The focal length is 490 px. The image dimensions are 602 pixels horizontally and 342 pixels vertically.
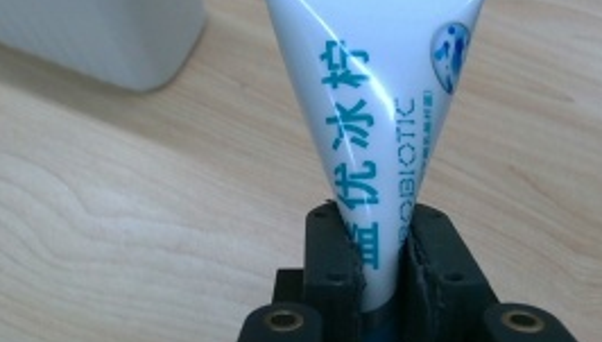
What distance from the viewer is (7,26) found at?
0.254m

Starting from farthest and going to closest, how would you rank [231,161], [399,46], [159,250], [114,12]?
[231,161]
[159,250]
[114,12]
[399,46]

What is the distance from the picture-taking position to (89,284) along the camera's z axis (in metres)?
0.227

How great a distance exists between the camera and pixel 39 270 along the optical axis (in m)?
0.229

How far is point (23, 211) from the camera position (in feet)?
0.792

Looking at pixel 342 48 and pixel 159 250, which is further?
pixel 159 250

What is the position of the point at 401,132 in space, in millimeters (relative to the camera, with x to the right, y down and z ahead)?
(17, -6, 81)

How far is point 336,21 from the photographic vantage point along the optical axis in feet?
0.252

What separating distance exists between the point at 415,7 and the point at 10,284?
225mm

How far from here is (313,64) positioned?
79 mm

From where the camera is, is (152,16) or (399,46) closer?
(399,46)

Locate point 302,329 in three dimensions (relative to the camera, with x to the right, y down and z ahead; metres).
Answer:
(0.000, 0.023, 0.068)

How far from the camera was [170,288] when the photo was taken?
22.7 centimetres

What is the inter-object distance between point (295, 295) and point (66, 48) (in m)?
0.216

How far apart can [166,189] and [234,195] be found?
0.034 metres

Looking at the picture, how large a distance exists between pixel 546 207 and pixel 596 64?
0.339ft

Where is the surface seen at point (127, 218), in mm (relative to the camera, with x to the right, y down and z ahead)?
(-83, 23, 241)

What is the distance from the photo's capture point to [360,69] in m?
0.078

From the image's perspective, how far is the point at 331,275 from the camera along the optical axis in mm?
78

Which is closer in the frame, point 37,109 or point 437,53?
point 437,53

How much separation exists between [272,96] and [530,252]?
0.157 m

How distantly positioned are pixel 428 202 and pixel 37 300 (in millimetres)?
191

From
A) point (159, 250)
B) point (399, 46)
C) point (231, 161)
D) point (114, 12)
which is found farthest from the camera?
point (231, 161)
